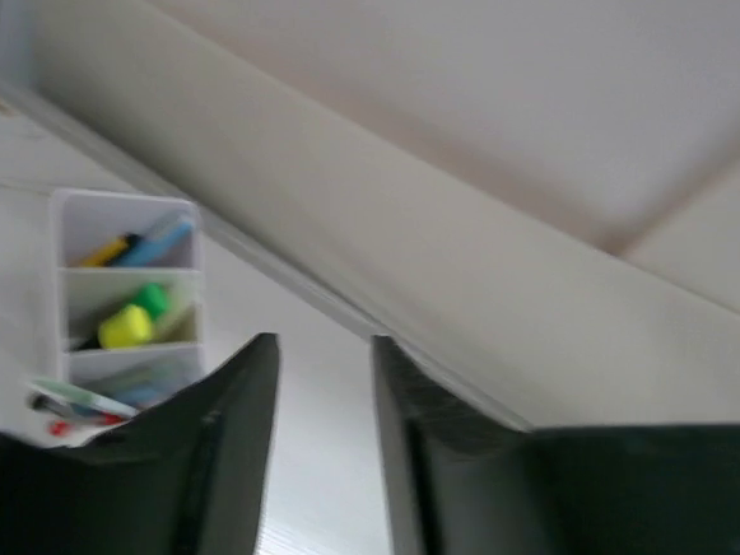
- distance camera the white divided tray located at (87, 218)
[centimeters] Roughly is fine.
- 35 centimeters.
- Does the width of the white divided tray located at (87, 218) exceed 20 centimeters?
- No.
